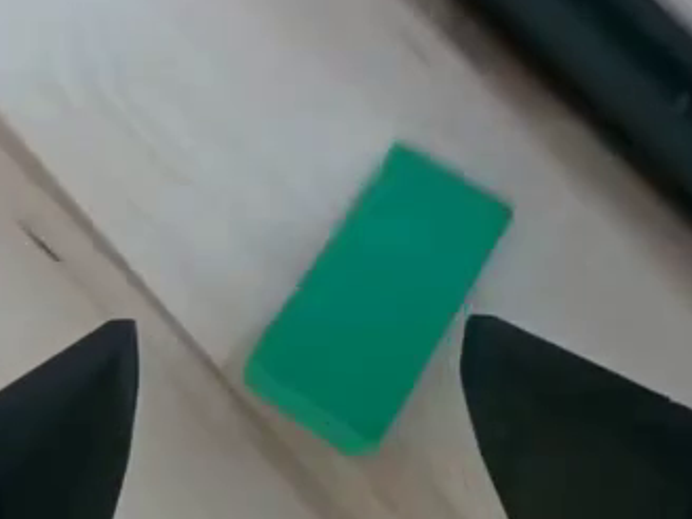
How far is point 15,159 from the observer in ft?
0.49

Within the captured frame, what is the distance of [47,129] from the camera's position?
0.15 meters

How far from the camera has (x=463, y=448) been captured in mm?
145

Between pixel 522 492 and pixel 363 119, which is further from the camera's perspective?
pixel 363 119

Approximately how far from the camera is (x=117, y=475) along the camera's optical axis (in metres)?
0.09

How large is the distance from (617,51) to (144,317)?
0.356 feet

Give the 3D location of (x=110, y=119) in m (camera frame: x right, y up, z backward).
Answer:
(-0.054, 0.032, -0.149)

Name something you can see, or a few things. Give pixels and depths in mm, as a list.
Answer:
- green rectangular block (378, 296): 138 mm

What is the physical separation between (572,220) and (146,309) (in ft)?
0.30

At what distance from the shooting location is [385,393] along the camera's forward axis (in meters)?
0.14

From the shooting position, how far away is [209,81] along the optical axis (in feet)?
0.49

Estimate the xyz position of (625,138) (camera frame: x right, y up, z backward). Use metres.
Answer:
(0.055, 0.024, -0.145)

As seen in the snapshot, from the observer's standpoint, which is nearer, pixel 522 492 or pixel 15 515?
pixel 15 515

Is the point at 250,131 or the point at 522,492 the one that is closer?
the point at 522,492

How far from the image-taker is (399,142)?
146 mm

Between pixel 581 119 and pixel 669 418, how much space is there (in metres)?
0.08

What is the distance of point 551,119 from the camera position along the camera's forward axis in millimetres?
146

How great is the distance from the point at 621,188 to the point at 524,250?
0.073 feet
